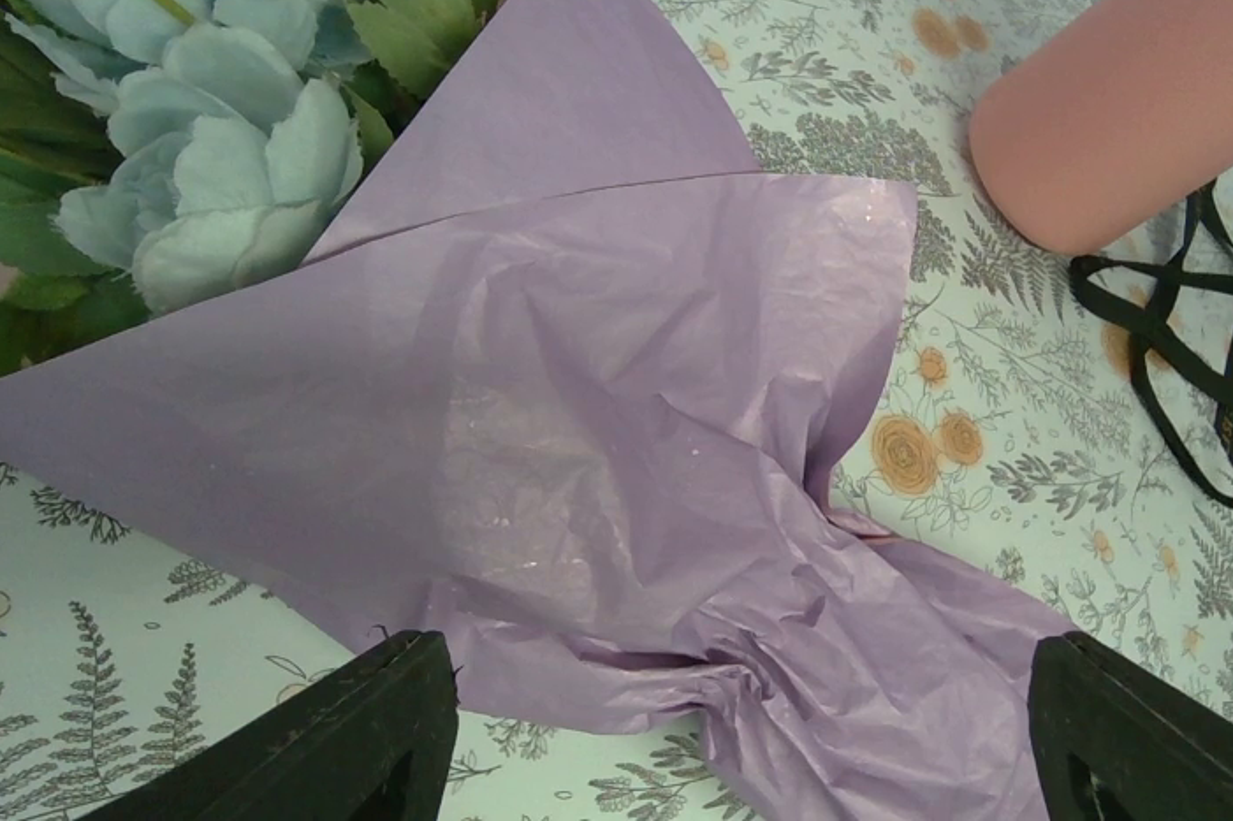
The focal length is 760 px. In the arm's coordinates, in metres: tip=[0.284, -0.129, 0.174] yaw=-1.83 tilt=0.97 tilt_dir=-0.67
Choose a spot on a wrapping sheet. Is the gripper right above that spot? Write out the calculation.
Wrapping sheet: pixel (496, 433)
Going straight down, the gripper lands at: (492, 707)
Gap right in the image ≈ -0.020 m
Gap up in the image ≈ 0.055 m
Image right, in the arm's axes = (cos(yaw), sin(yaw)) = (cos(-1.83), sin(-1.83)) = (-0.256, -0.967)
Image up, in the arm's axes = (-sin(yaw), cos(yaw)) = (0.967, -0.256)
Move = gap right × image right + gap up × image up = -0.020 × (-0.256, -0.967) + 0.055 × (0.967, -0.256) = (0.058, 0.005) m
Goal = tip + move = (0.284, -0.129) + (0.058, 0.005) = (0.342, -0.124) m
Length of the move = √(0.058² + 0.005²) = 0.058 m
Lined up (within 0.02 m)? 0.058 ≥ 0.02, so no
